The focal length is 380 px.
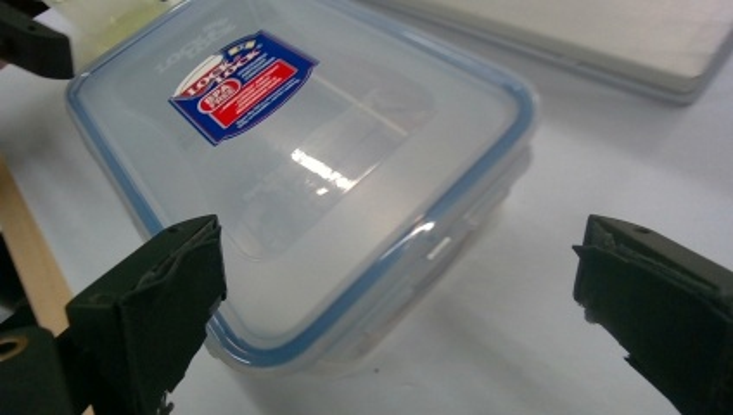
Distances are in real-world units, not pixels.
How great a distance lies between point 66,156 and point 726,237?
14.93 inches

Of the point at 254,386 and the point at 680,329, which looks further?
the point at 254,386

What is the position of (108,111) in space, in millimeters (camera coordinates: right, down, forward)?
(-118, -44, 170)

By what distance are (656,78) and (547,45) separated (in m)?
0.055

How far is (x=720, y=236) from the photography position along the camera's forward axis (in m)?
0.148

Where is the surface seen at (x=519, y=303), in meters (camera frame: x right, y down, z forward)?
(0.063, 0.039, 0.153)

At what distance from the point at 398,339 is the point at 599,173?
119mm

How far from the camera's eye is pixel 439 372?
147 millimetres

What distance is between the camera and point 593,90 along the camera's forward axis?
0.647ft

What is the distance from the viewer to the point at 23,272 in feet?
0.726

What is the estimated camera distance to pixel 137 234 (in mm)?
217

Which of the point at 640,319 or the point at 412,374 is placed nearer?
the point at 640,319

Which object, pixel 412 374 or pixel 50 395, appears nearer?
pixel 50 395

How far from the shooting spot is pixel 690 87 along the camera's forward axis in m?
0.174

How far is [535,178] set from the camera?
180mm

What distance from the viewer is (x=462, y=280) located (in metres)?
0.163

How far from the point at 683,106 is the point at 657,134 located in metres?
0.021

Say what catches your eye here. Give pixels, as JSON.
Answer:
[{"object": "container", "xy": [296, 173]}]
